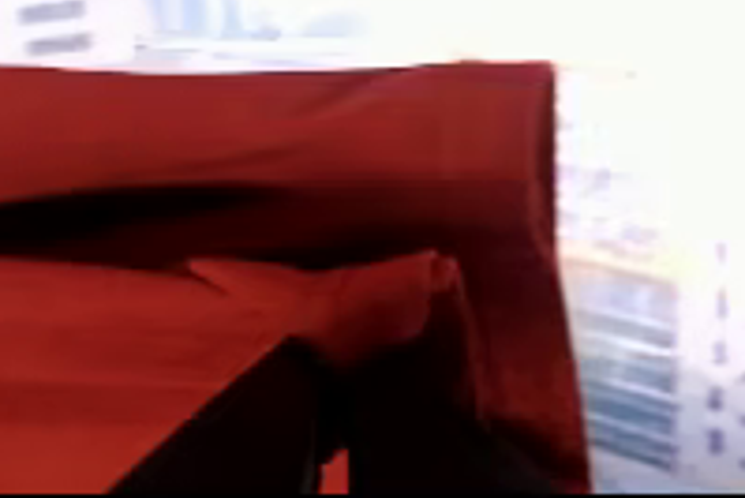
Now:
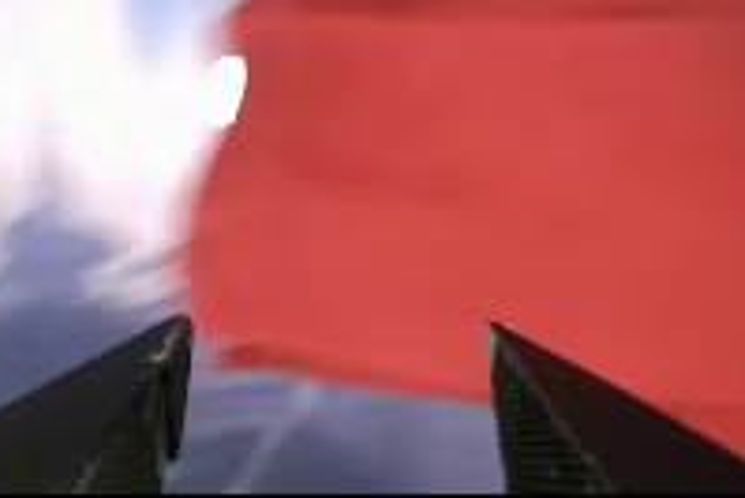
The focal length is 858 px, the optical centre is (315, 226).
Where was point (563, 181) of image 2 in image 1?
out of view
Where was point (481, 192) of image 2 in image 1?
out of view
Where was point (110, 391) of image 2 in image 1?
on the gripper
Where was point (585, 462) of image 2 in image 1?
on the gripper
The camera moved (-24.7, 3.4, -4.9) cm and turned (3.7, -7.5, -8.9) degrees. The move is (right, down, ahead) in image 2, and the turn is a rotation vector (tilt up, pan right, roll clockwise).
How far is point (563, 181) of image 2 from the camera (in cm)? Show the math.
In image 1: out of view, so can't triangulate
Depth by eye ≈ 37.3 cm
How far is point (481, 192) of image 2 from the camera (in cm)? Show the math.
In image 1: out of view, so can't triangulate
Depth by eye ≈ 39.2 cm
